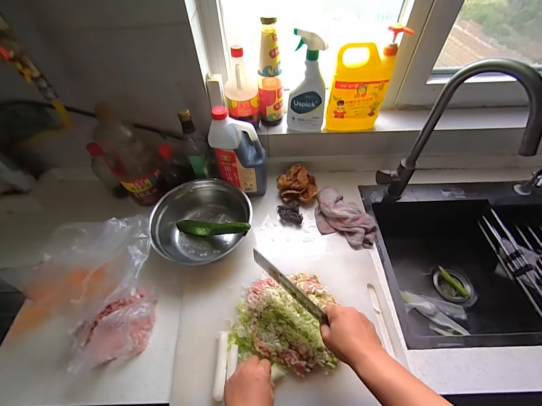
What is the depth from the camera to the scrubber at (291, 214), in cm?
71.4
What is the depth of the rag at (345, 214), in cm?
69.3
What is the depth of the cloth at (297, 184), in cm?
75.1
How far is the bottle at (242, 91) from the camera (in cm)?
67.7
